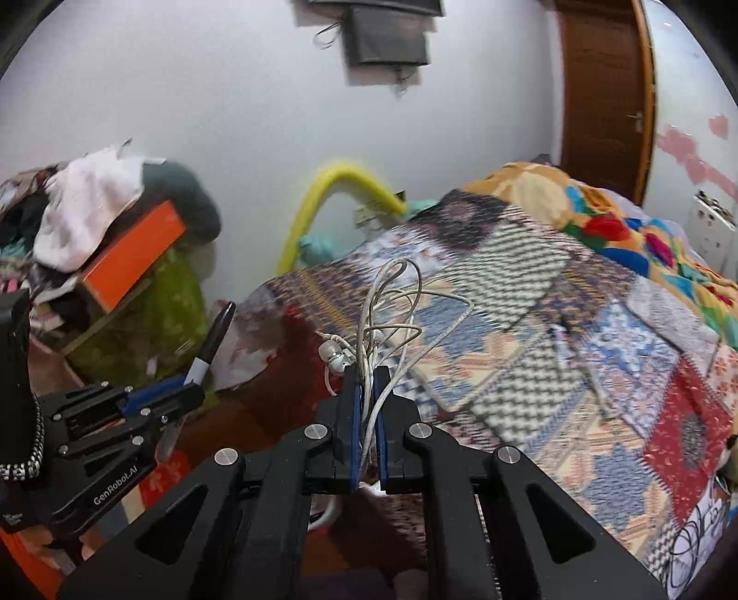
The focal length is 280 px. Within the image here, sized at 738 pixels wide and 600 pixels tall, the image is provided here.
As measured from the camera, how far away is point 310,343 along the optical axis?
0.45 meters

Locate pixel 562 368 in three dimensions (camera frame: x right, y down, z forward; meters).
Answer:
(0.318, 0.099, 0.356)

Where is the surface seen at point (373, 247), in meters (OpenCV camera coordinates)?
(0.030, -0.132, 0.651)

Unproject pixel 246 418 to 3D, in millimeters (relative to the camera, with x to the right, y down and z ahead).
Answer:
(-401, 399, 884)

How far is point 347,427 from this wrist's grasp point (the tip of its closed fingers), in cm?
4.7

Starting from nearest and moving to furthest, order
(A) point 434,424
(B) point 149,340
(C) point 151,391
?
(C) point 151,391, (A) point 434,424, (B) point 149,340

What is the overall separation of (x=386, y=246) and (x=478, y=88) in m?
1.48

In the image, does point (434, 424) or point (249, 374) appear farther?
point (249, 374)

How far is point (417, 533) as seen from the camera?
304 mm

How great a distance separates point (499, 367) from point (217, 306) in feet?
3.01

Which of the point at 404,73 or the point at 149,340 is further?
the point at 404,73

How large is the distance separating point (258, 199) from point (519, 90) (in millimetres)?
2022

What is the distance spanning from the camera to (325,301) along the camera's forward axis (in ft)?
1.70

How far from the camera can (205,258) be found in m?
1.02

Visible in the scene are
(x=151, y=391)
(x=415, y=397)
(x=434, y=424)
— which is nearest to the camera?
(x=151, y=391)

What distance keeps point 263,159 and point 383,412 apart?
1105mm

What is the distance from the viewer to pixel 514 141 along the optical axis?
5.490 feet

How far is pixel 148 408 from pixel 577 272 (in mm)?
668

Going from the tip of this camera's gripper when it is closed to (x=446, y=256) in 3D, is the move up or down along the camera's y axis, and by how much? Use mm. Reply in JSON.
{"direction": "up", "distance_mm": 144}

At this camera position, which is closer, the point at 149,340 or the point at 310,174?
the point at 149,340

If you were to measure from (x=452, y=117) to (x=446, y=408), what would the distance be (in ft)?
5.16

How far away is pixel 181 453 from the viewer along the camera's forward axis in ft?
2.44

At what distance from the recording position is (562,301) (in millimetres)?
447

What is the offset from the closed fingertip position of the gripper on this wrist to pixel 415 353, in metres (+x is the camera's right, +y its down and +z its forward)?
(0.084, 0.039, 0.298)

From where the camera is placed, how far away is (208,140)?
30.83 inches

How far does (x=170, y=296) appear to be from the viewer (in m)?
0.58

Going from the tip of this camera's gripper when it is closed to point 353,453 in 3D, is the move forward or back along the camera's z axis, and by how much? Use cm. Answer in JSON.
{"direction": "back", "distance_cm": 5.6}
